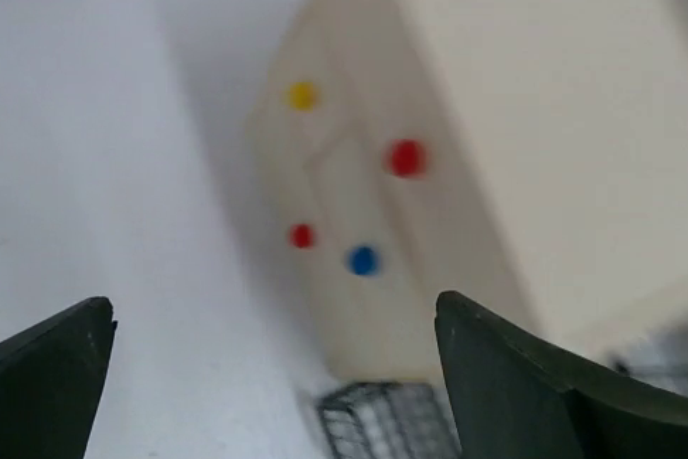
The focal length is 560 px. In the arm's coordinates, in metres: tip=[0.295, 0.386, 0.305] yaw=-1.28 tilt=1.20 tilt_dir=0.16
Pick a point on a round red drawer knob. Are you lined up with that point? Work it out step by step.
Round red drawer knob: at (408, 157)
Going straight down, the gripper lands at: (164, 371)
Error right in the image: about 0.088 m
Error up in the image: about 0.088 m
Image right, in the arm's axes = (cos(yaw), sin(yaw)) = (cos(-1.28), sin(-1.28)) = (0.287, -0.958)
Image up, in the arm's axes = (-sin(yaw), cos(yaw)) = (0.958, 0.287)
Move = error right * image right + error up * image up = 0.088 * (0.287, -0.958) + 0.088 * (0.958, 0.287) = (0.110, -0.059) m
Goal = tip + move = (0.295, 0.386) + (0.110, -0.059) = (0.405, 0.327) m
Length of the move = sqrt(0.110^2 + (-0.059)^2) = 0.125 m
Lined up (within 0.02 m)? 0.125 >= 0.02, so no
